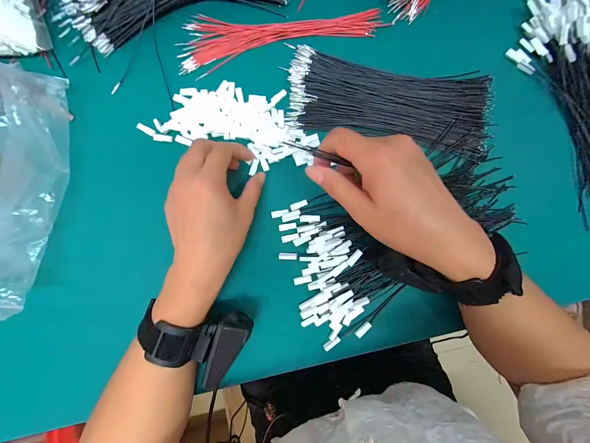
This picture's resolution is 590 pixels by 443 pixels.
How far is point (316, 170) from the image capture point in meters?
0.211

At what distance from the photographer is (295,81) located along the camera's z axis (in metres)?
0.282

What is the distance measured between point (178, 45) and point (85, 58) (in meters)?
0.103

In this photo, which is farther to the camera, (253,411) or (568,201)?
(253,411)

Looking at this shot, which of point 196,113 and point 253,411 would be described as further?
point 253,411

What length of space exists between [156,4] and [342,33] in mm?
203

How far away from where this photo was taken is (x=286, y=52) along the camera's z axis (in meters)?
0.293

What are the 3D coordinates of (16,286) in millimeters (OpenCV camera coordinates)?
(-252, 59, 231)

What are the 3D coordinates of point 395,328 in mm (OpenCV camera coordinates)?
(111, 117, 281)

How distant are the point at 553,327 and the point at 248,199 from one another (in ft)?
0.959

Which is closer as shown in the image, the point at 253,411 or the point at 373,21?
the point at 373,21

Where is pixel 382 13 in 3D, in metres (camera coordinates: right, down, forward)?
(0.101, -0.242, 0.296)

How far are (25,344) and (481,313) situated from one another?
943mm

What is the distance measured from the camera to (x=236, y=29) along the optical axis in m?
0.293

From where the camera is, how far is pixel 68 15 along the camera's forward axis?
0.264 m

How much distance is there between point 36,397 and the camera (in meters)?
0.616

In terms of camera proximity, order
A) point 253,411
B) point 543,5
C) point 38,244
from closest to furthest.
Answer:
point 38,244, point 543,5, point 253,411

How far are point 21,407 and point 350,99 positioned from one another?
37.35 inches

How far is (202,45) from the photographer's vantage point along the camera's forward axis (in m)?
0.292

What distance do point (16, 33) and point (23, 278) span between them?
0.252 meters

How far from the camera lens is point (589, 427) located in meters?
0.172

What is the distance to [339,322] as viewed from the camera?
27.4cm

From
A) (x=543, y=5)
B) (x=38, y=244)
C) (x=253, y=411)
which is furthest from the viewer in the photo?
(x=253, y=411)
